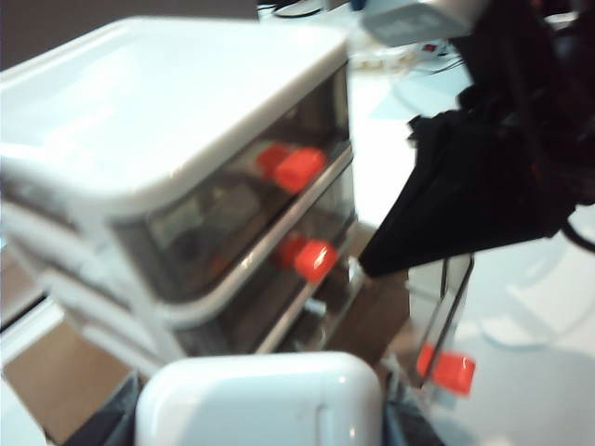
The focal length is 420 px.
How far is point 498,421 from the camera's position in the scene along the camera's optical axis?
28.9 centimetres

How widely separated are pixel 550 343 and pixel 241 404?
31.6cm

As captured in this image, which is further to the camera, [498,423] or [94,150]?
[498,423]

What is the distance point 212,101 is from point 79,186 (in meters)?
0.055

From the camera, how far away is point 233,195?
0.512 feet

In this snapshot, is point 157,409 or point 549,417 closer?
point 157,409

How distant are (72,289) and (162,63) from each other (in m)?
0.128

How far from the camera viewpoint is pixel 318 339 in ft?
0.788

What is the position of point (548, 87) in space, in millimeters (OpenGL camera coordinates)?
(97, 54, -169)

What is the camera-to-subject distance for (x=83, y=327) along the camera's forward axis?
0.274m

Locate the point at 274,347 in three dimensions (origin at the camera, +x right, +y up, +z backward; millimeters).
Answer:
(-15, -60, -204)

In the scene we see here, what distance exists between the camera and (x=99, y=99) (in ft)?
0.565

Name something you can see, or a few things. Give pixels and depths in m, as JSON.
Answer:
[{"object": "earphone case", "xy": [261, 402], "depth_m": 0.086}]

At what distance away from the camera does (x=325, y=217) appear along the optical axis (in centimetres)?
21.9

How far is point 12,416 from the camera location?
0.349 meters

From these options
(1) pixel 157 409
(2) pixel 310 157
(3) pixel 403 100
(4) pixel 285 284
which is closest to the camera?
(1) pixel 157 409

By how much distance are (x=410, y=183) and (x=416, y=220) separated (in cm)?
2.0

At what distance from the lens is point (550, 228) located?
18.4 cm
